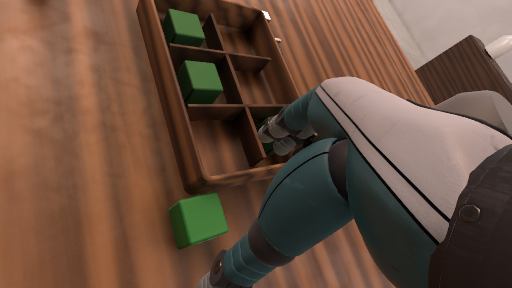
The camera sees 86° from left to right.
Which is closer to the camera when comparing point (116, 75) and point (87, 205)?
point (87, 205)

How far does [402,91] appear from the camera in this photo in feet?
2.70

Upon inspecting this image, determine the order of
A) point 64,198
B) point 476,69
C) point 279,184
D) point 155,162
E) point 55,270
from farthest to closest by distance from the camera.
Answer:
1. point 476,69
2. point 155,162
3. point 64,198
4. point 55,270
5. point 279,184

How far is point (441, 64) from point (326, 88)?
11.826ft

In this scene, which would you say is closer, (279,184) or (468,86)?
(279,184)

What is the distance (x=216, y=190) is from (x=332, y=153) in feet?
0.86

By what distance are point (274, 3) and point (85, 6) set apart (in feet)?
1.32

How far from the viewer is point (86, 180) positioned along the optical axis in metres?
0.26

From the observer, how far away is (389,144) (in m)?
0.07

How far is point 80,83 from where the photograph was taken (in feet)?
0.99

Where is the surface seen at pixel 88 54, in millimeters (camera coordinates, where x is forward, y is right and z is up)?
(322, -196, 105)

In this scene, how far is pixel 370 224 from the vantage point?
69 mm

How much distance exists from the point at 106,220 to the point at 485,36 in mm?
4688

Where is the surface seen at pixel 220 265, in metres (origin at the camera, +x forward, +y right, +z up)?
(0.129, -0.017, -0.057)

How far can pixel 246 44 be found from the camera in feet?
1.61

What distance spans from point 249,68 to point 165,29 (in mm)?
138

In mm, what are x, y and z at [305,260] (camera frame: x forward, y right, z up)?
(364, 66, -154)

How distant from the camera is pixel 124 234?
0.26m

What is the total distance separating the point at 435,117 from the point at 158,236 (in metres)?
0.27

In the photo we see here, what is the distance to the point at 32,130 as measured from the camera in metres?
0.26

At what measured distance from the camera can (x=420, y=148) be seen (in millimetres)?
63

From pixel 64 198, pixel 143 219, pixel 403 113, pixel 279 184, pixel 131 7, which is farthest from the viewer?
pixel 131 7

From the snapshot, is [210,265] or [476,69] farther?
[476,69]
